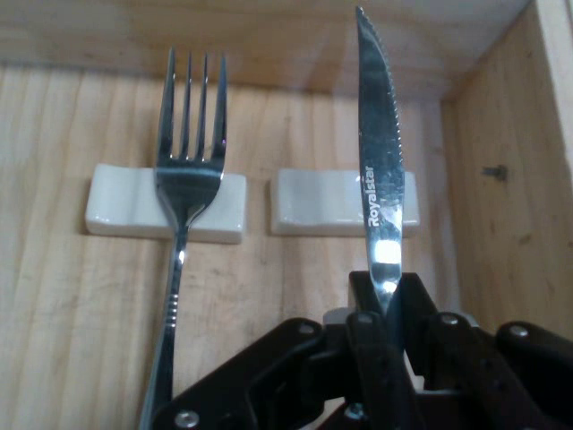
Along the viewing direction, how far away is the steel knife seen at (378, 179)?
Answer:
0.183 m
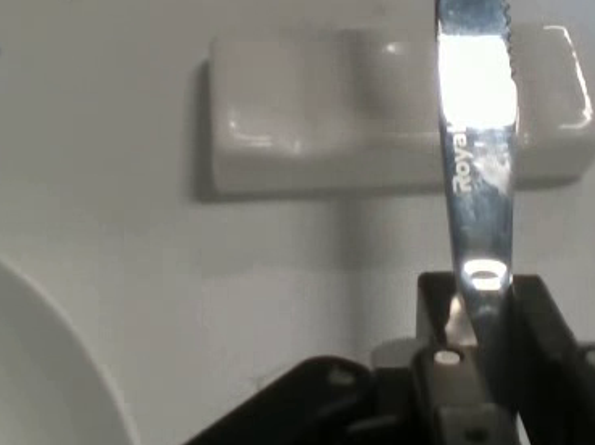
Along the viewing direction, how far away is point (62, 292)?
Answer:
0.247 m
